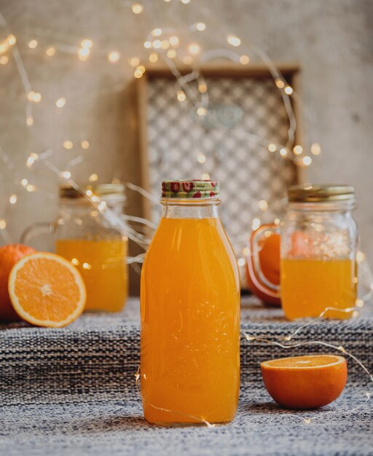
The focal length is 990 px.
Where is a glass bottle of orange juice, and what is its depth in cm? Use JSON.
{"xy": [191, 312], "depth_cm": 84.8}
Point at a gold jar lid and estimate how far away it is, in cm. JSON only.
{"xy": [320, 193], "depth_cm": 103.2}
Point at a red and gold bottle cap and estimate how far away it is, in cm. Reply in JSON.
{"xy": [190, 189], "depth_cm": 83.0}
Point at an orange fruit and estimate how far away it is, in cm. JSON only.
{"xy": [304, 379], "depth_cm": 90.4}
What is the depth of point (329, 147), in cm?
133.8
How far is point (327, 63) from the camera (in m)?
1.342
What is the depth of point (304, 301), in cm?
104.4
